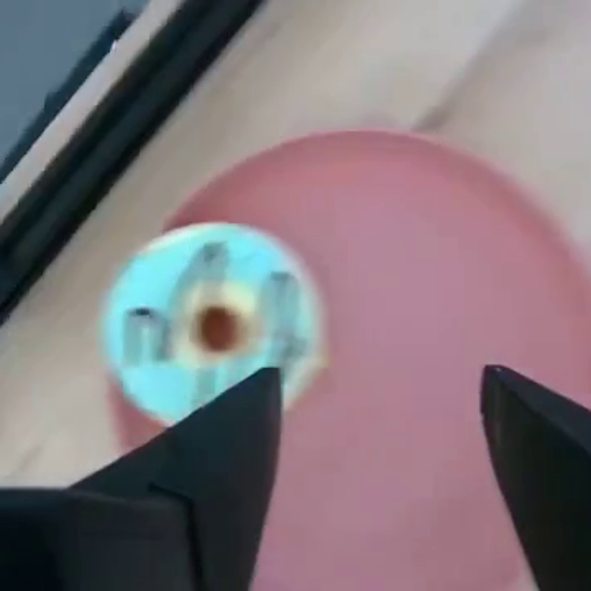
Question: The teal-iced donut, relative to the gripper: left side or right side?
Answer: left

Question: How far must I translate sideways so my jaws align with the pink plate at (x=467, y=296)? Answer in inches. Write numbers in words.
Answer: right two inches

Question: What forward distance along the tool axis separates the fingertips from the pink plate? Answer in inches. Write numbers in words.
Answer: five inches

